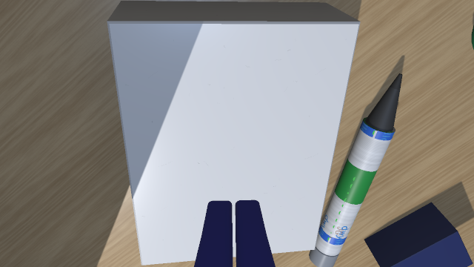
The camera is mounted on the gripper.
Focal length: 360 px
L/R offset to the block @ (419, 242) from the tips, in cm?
right: 12.6 cm
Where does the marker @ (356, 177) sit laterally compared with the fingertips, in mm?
right: 74 mm
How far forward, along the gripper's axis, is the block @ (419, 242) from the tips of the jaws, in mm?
approx. 122 mm
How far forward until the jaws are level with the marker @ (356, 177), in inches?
approx. 4.3 in
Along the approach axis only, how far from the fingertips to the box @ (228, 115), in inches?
approx. 2.4 in
